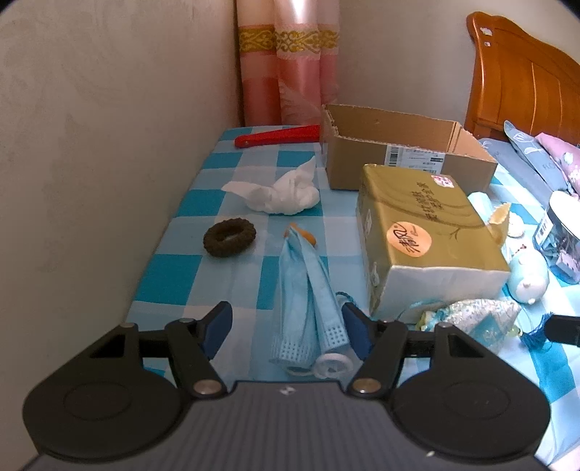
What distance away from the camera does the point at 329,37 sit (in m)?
0.482

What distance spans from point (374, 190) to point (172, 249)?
0.617 ft

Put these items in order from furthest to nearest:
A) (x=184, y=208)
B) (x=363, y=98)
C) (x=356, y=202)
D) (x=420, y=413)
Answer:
(x=363, y=98), (x=184, y=208), (x=356, y=202), (x=420, y=413)

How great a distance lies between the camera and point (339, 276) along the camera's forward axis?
212mm

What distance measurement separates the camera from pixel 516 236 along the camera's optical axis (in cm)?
23.8

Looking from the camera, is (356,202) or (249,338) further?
(356,202)

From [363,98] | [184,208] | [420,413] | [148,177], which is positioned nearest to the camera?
[420,413]

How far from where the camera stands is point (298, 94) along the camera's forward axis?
49.6cm

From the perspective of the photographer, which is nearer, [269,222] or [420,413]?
[420,413]

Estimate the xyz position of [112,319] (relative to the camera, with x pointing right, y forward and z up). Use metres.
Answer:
(-0.132, 0.169, -0.058)

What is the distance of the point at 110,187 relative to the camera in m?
0.169

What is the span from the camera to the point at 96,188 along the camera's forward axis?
15.2 centimetres

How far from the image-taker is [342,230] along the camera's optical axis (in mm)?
255

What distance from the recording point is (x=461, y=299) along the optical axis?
0.494ft

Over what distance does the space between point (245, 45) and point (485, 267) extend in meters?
0.608

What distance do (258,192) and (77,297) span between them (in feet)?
0.608

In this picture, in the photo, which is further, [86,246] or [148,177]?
[148,177]

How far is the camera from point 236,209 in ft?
0.931

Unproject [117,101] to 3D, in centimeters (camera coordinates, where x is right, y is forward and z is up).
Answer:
(-13.1, 15.9, 11.1)

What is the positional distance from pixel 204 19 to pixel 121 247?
0.361 metres

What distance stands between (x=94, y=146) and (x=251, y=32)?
1.666ft

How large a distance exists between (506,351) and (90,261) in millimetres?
312

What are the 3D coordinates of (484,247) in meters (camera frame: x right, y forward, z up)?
(0.135, 0.147, -0.003)
